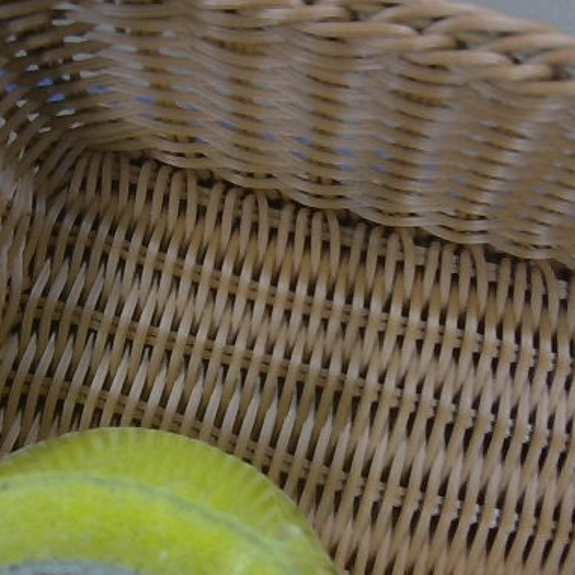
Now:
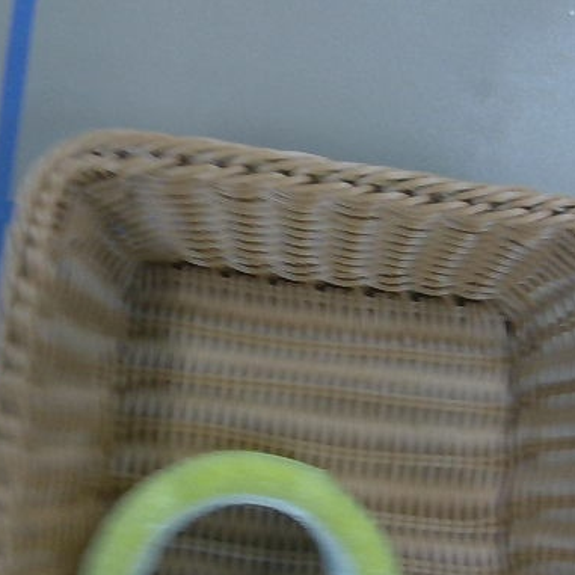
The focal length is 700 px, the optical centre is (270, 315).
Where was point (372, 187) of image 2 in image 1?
[450, 41]
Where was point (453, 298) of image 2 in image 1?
[554, 266]
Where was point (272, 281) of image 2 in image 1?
[276, 203]
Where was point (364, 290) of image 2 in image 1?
[415, 235]
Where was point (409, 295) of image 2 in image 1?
[486, 252]
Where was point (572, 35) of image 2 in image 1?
out of view
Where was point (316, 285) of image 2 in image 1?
[341, 218]
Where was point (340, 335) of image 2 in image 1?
[367, 300]
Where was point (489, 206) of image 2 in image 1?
out of view
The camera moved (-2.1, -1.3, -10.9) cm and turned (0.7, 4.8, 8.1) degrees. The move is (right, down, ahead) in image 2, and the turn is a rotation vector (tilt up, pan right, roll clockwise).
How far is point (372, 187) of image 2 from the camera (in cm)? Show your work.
Match in image 1: (450, 41)
Lens distortion: small
Without the rotation = (450, 41) rotated by (-0.7, -4.8, -8.1) degrees = (349, 37)
Shift in y = 37 − 187 = -150 px
Pixels from centre = 37 − 315 = -278 px
Depth = (focal length × move down − pixels from centre × move ahead) / shift = (700 × (-1.3) − (-278) × (-10.9)) / (-150) = (-910 − 3030.2) / (-150) = -3940.2 / (-150) = 26.3 cm
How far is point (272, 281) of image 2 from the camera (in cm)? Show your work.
Match in image 1: (276, 203)
Lens distortion: small
Without the rotation = (276, 203) rotated by (-0.7, -4.8, -8.1) degrees = (202, 216)
Shift in x = 202 − 272 = -70 px
Pixels from centre = 202 − 270 = -68 px
Depth = (focal length × move right − pixels from centre × move ahead) / shift = (700 × (-2.1) − (-68) × (-10.9)) / (-70) = (-1470 − 741.2) / (-70) = -2211.2 / (-70) = 31.6 cm
